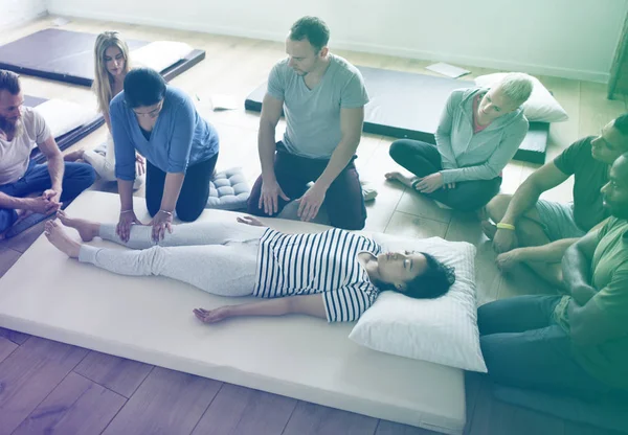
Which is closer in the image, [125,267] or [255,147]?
[125,267]

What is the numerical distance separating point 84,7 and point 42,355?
4.53 metres

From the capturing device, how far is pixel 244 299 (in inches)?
76.4

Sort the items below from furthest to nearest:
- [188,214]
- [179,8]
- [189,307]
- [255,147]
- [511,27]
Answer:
[179,8] > [511,27] > [255,147] > [188,214] > [189,307]

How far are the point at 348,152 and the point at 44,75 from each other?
2.84m

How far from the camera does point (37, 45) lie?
169 inches

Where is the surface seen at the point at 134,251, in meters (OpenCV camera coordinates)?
(-0.73, 0.14, 2.06)

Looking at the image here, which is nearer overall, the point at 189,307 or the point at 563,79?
the point at 189,307

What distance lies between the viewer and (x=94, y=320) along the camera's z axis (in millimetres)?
1848

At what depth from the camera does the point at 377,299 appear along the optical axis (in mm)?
1849

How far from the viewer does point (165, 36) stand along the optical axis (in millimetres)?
4902

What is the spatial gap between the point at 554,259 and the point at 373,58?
2954mm

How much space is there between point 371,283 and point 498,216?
929 millimetres

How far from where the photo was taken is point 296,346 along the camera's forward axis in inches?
69.2

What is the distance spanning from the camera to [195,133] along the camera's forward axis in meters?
2.40

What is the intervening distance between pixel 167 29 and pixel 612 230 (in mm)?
4627

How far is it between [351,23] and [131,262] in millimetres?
3378

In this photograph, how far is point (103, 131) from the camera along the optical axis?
3.30 m

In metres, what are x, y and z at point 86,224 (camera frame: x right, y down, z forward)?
(-0.99, 0.03, 2.19)

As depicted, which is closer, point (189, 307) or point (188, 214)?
point (189, 307)

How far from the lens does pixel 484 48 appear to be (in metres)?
4.30

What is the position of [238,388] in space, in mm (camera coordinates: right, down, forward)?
(-269, 607, 1787)

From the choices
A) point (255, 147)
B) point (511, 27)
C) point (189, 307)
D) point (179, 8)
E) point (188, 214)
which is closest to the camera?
point (189, 307)
